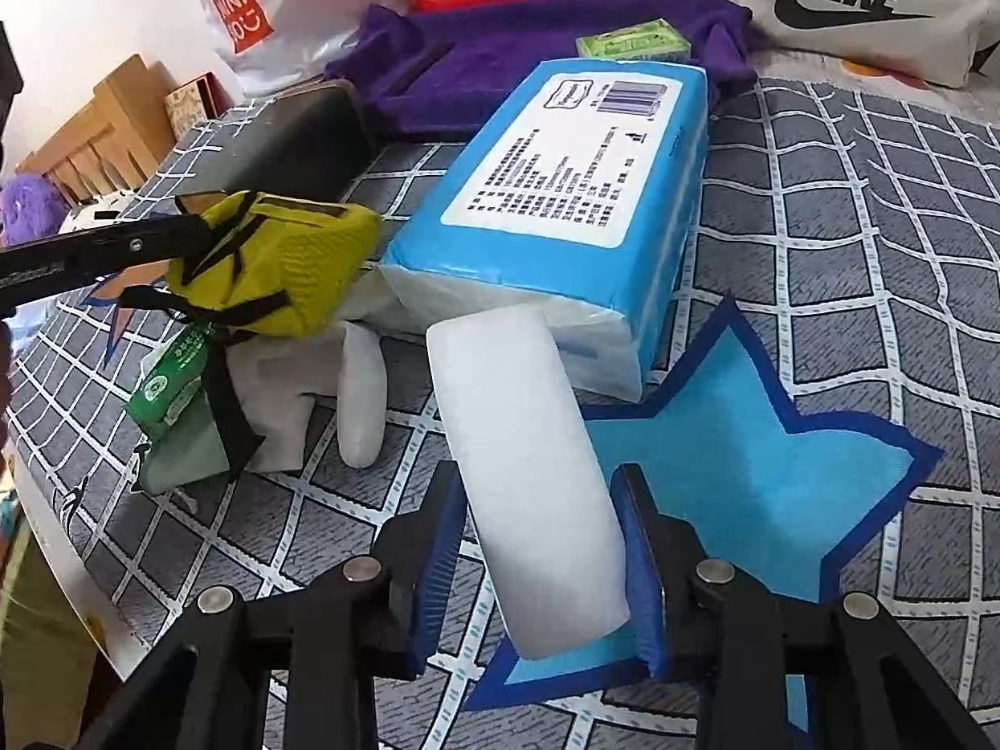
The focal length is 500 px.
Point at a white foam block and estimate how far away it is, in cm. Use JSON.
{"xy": [548, 531], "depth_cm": 10.0}
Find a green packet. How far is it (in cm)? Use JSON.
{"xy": [651, 41], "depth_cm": 29.4}
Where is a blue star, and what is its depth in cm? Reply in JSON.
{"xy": [780, 491], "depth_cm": 13.9}
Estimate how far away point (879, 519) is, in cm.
12.2
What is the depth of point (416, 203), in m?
0.271
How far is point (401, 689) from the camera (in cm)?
12.8
